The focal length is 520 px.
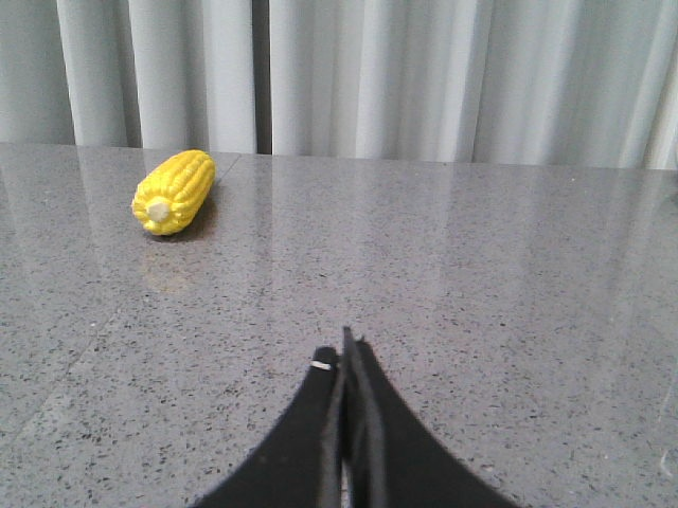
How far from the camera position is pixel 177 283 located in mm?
355

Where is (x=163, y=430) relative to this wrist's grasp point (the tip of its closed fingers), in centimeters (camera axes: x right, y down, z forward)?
(-7.8, 5.1, 11.3)

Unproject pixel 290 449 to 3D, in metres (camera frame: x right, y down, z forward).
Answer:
(-0.006, 0.029, 0.074)

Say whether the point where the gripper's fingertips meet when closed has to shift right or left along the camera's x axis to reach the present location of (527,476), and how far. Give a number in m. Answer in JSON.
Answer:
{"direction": "right", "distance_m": 0.075}

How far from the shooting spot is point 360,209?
0.514m

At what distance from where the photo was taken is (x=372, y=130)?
682 mm

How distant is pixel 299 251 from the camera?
41.1 cm

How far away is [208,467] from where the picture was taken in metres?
0.212

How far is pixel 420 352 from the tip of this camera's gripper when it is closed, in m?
0.182

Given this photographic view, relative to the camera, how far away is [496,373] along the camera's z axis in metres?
0.276

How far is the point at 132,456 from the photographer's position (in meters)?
0.215

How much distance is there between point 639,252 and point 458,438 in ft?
0.976

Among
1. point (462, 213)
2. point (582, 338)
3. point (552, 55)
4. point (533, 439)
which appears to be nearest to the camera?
point (533, 439)

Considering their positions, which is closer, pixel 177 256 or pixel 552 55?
pixel 177 256

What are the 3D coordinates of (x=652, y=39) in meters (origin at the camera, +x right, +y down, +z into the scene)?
(0.386, -0.247, 0.641)

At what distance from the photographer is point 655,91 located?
66.6 cm

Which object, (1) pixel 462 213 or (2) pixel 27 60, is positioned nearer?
(1) pixel 462 213

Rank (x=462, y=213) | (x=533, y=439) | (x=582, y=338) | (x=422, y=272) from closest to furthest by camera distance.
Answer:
(x=533, y=439) < (x=582, y=338) < (x=422, y=272) < (x=462, y=213)

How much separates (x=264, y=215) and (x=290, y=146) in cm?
23.8

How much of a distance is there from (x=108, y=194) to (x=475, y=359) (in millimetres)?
401

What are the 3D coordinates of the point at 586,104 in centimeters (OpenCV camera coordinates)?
(32.9, -18.1, 69.1)

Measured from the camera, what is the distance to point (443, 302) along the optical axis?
346 mm

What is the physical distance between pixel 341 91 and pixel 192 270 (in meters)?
0.389

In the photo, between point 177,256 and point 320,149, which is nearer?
point 177,256

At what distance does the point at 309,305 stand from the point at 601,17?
1.846 feet

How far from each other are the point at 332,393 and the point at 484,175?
1.979ft

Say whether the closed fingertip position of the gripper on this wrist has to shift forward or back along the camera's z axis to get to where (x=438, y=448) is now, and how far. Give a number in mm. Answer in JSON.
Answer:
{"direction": "back", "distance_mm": 42}
